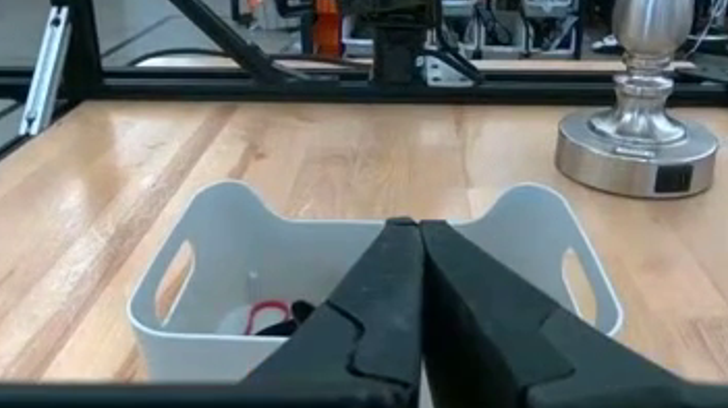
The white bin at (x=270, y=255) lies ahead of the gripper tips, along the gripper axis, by 22.1 cm.
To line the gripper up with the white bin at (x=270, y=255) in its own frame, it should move 5.4 cm to the left and 13.6 cm down.
